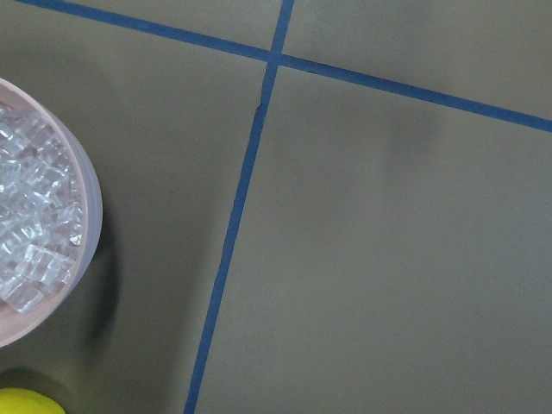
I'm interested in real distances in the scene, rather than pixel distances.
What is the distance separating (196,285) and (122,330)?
0.269 feet

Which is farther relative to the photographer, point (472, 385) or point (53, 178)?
point (472, 385)

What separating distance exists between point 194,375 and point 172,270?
102 mm

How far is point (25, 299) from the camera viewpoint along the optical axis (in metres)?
0.315

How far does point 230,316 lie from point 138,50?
0.839 feet

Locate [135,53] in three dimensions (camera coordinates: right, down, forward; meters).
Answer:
(-0.127, -0.137, 0.357)

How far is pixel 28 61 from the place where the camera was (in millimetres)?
358

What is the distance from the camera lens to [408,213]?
14.36 inches

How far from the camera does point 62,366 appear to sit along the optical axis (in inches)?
14.75

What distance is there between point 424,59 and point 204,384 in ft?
1.182

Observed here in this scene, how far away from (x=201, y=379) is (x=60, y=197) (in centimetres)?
20.7

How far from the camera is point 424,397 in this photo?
0.375m

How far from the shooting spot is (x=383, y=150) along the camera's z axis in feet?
1.185

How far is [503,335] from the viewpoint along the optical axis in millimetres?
371

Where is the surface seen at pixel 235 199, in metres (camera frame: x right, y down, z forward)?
(-0.038, -0.005, 0.365)

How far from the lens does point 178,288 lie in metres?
0.370

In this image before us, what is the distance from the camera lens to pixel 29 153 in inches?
12.13

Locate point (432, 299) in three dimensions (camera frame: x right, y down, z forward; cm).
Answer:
(14.4, 8.7, 36.9)

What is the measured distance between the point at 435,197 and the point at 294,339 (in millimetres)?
185

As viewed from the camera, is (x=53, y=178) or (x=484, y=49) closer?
(x=53, y=178)
